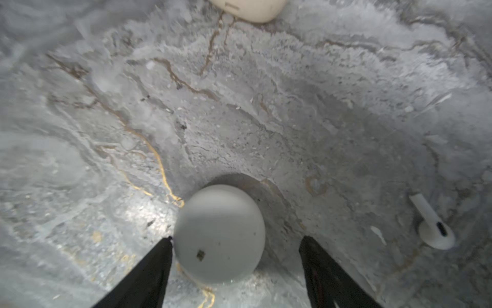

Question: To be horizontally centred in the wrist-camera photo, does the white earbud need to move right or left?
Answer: left

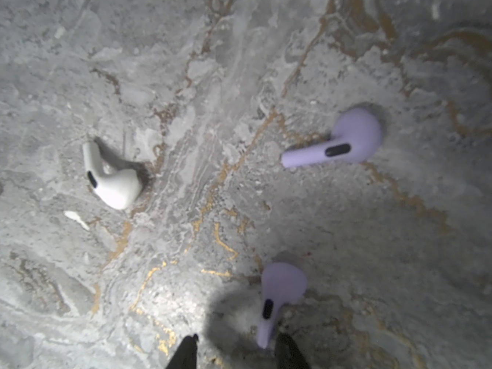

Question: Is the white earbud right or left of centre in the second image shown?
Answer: left

